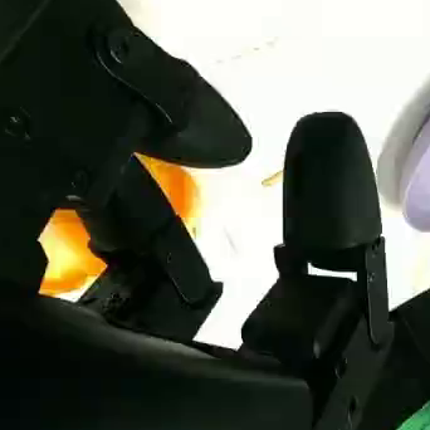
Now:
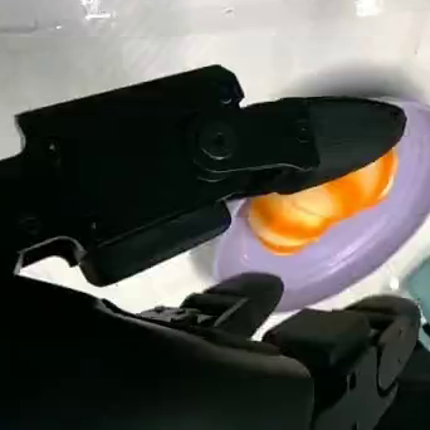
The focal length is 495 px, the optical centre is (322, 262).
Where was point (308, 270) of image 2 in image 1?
out of view
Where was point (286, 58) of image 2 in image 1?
out of view
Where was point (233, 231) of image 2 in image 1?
[420, 169]
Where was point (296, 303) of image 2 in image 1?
out of view
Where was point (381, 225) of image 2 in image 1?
out of view
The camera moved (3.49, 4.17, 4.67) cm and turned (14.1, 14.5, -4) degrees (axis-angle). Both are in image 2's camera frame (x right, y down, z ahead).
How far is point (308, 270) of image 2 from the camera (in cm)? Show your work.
In image 1: out of view, so can't triangulate
Depth by eye ≈ 40.1 cm
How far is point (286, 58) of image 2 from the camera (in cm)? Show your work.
In image 1: out of view, so can't triangulate
Depth by eye ≈ 25.4 cm
